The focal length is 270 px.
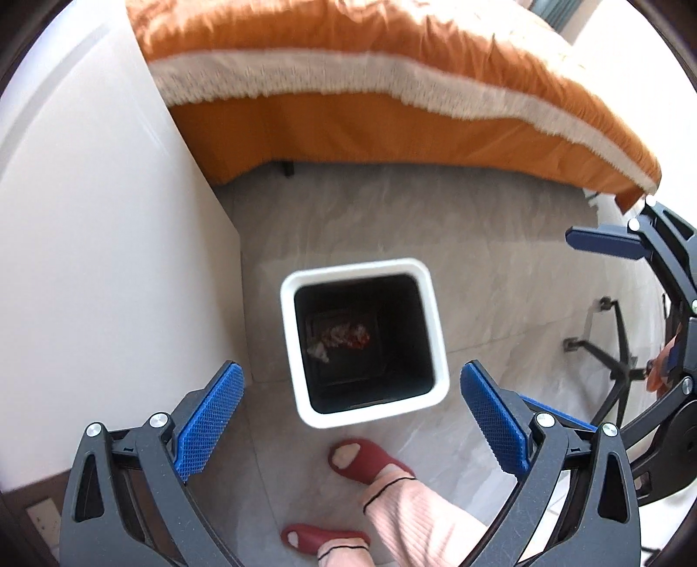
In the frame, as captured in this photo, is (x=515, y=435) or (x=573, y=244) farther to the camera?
(x=573, y=244)

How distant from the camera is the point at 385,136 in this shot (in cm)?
50.0

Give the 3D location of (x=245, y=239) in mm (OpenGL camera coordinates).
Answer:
(-262, 134, -638)

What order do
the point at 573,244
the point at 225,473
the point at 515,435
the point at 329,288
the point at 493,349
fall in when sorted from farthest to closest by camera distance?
the point at 493,349 → the point at 225,473 → the point at 329,288 → the point at 573,244 → the point at 515,435

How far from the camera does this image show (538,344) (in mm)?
662

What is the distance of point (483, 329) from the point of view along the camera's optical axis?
65.2 cm

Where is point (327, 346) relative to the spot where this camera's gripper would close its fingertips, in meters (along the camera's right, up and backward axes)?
(-0.045, -0.083, -0.445)

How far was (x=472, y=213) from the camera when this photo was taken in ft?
2.390

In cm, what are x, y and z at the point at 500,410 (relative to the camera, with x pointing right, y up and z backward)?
(5.0, -3.9, -7.2)

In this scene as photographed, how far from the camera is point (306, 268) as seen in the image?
0.639 meters

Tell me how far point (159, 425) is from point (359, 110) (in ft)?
1.709

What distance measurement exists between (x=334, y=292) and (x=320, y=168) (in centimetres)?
44.6

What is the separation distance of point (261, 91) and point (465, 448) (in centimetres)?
90.2

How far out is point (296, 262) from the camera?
63.9 cm

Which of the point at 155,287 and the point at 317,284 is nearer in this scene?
the point at 155,287

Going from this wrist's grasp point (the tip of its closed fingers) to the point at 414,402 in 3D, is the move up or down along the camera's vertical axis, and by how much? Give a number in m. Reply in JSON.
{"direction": "down", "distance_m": 0.113}

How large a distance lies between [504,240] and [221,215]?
2.526 feet

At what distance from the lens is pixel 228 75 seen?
0.281 metres

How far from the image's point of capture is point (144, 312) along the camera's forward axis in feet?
0.603

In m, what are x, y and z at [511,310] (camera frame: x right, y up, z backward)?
(0.471, -0.053, -0.674)

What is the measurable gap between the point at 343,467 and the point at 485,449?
39.7 centimetres

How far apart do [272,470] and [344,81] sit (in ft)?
2.655

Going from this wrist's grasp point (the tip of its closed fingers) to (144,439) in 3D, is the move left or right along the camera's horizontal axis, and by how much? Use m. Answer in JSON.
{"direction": "left", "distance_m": 0.058}

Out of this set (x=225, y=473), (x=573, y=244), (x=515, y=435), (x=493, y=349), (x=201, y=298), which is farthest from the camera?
(x=493, y=349)

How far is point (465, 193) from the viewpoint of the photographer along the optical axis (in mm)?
742

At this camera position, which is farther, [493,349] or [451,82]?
[493,349]

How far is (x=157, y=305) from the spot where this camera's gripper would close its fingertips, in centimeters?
19.8
